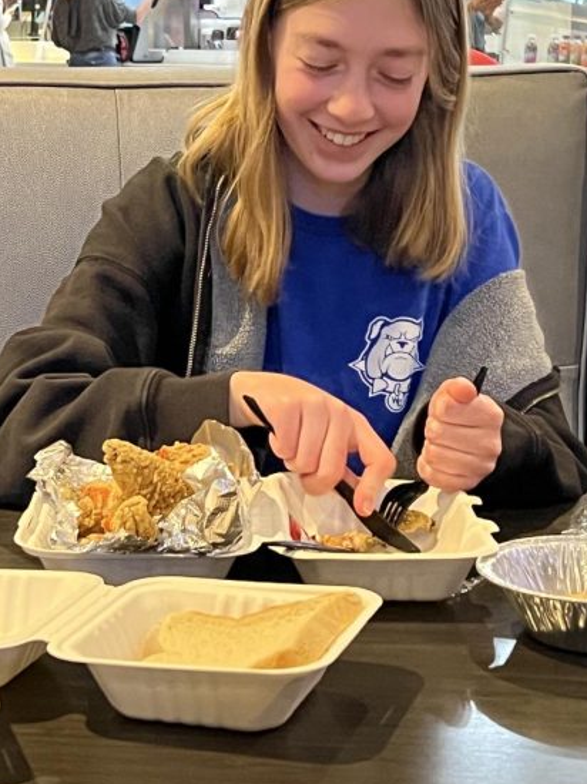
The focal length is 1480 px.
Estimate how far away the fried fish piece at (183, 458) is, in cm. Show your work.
Edge pixels: (156, 452), (210, 454)
True span ≈ 3.8 cm
Apparent span = √((210 - 156)² + (454 - 452)²) = 54 px
Distance from the camera = focal length × true span / apparent span = 1480 × 3.8 / 54 = 104.1 cm
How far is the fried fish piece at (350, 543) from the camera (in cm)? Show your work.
Edge pixels: (321, 545), (386, 545)
True span ≈ 4.7 cm
Apparent span = 386 - 321 = 65 px
Distance from the camera = focal length × true span / apparent span = 1480 × 4.7 / 65 = 107.0 cm
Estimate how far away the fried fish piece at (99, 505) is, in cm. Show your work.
Edge pixels: (99, 480), (99, 536)
True span ≈ 4.0 cm
Apparent span = 536 - 480 = 56 px
Distance from the camera = focal length × true span / apparent span = 1480 × 4.0 / 56 = 105.7 cm
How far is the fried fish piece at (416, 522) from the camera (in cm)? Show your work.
Edge pixels: (397, 526), (436, 526)
True span ≈ 3.0 cm
Apparent span = 436 - 397 = 39 px
Distance from the camera = focal length × true span / apparent span = 1480 × 3.0 / 39 = 113.8 cm
